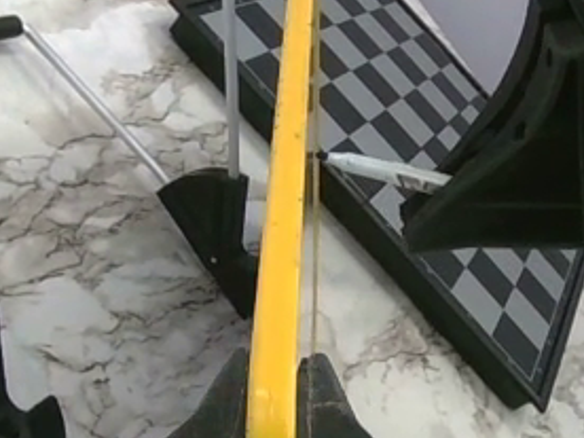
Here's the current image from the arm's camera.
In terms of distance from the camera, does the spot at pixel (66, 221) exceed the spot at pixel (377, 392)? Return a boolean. False
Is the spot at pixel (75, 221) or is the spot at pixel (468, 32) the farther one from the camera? spot at pixel (468, 32)
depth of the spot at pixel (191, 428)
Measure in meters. 0.107
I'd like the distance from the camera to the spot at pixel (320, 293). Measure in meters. 0.431
